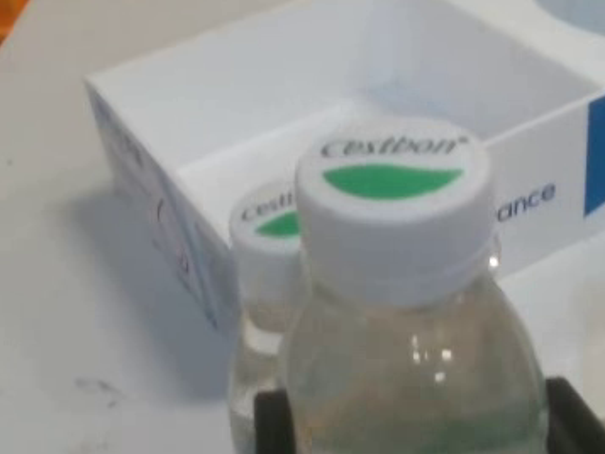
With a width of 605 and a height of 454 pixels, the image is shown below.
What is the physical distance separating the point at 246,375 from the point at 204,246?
0.627 feet

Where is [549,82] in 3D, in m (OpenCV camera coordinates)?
(0.120, -0.070, 0.514)

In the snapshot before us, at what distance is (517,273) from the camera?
50.1 centimetres

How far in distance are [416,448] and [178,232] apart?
330 millimetres

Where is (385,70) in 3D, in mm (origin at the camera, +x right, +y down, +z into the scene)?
(51, -97, 645)

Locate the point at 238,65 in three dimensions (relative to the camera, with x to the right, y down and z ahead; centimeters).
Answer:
(-3.7, -9.3, 58.9)

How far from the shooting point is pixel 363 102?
2.093 feet

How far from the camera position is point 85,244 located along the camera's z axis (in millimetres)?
560

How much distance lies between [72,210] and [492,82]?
24.5 cm

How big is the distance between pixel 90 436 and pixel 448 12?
0.296 metres

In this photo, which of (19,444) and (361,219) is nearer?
(361,219)

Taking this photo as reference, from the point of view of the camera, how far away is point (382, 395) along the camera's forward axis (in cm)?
16.9

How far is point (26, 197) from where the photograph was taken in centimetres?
60.3

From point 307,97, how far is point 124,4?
0.817ft

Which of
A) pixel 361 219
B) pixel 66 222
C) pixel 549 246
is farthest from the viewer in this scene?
pixel 66 222

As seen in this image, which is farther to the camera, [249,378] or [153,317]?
[153,317]

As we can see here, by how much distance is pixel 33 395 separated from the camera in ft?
1.538

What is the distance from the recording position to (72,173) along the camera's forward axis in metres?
0.619

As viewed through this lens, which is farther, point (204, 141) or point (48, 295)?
point (204, 141)

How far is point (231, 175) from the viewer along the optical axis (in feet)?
1.948

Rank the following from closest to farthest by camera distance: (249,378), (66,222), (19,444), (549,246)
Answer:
(249,378), (19,444), (549,246), (66,222)

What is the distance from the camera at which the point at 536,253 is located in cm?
50.2

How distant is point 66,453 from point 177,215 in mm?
118
